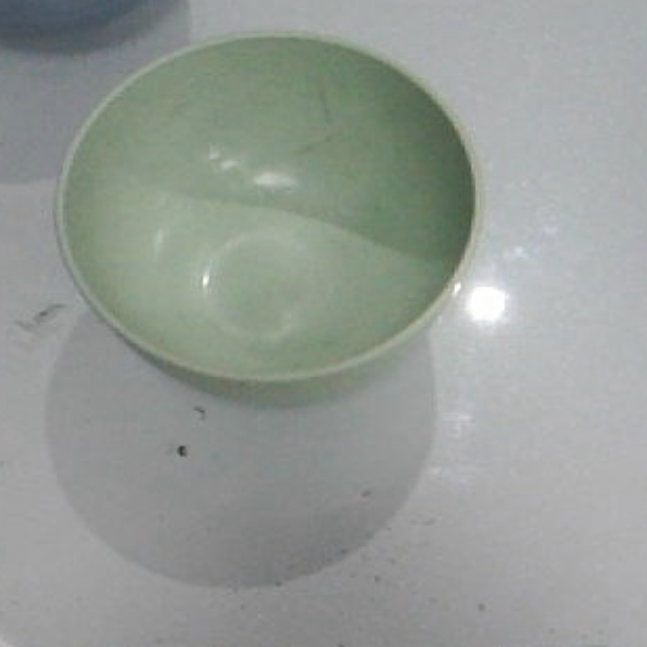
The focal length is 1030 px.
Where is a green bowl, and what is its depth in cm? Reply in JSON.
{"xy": [269, 193], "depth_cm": 39.1}
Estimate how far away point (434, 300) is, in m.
0.305
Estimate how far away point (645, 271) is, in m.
0.385
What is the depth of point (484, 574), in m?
0.338
